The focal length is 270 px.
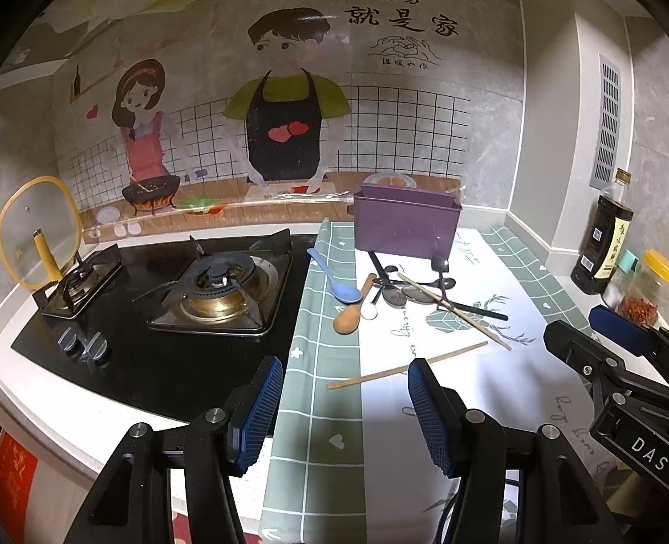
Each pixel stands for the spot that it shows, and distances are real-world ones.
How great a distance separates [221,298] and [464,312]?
340mm

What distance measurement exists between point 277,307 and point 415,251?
26.5 cm

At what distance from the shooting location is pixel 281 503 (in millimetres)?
155

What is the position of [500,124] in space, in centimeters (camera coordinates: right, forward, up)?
(36.9, 47.0, 34.1)

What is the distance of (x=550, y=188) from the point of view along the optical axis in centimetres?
40.2

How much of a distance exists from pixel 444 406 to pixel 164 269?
1.785 ft

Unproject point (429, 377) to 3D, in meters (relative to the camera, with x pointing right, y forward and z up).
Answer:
(0.036, 0.093, -0.039)

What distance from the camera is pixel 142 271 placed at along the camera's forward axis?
473 millimetres

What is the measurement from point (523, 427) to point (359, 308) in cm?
25.2

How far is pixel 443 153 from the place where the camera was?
527mm

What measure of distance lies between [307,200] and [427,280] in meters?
0.322

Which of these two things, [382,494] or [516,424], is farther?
[516,424]

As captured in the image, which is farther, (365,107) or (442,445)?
(365,107)

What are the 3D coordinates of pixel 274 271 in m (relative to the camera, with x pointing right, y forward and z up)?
(-0.096, 0.434, 0.002)

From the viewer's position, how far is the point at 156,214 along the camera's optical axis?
0.621m

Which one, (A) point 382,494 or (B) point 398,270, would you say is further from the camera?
(B) point 398,270

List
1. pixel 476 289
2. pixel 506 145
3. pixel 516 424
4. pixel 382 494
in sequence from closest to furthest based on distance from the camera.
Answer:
pixel 382 494, pixel 516 424, pixel 476 289, pixel 506 145

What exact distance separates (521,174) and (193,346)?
0.721 meters

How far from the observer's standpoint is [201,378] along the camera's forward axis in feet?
0.870

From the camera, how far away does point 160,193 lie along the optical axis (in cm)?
59.3

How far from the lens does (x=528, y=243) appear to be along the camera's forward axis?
480 millimetres

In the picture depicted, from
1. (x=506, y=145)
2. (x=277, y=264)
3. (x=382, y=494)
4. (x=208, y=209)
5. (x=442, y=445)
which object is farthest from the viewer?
(x=208, y=209)

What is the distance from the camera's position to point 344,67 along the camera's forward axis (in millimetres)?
441
